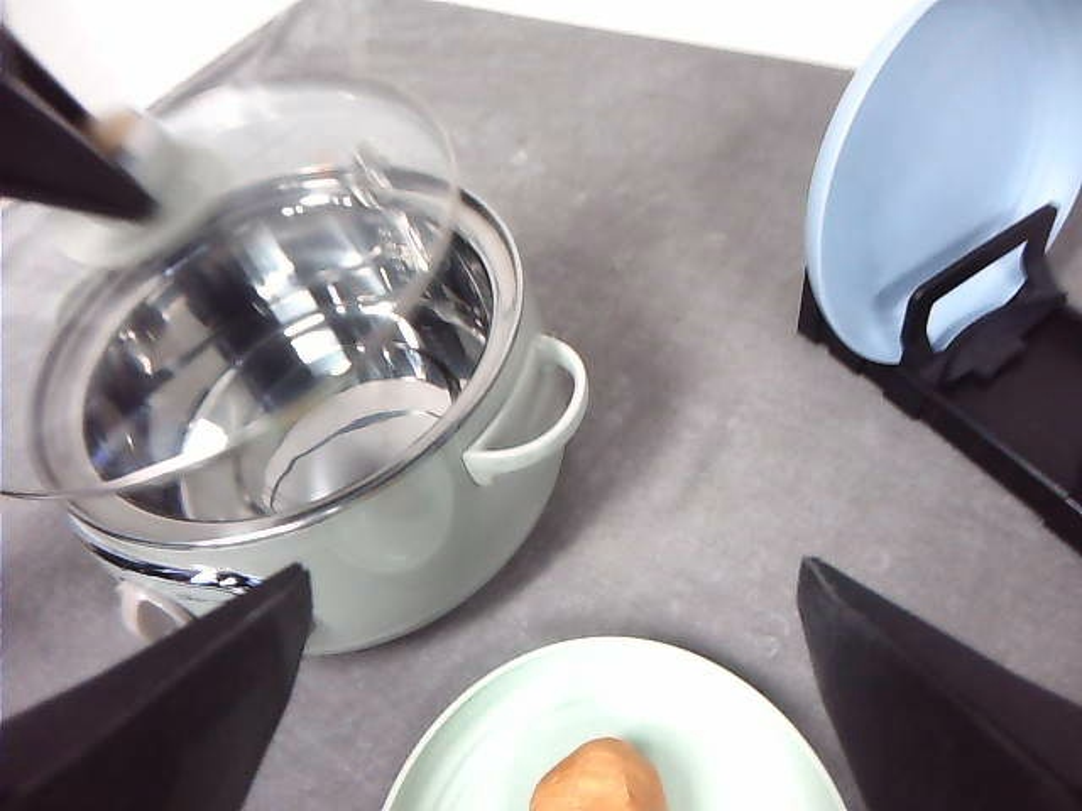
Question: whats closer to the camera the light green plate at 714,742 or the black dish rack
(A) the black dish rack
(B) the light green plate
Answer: (B)

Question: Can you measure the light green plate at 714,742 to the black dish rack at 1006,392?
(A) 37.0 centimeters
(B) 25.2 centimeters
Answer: (B)

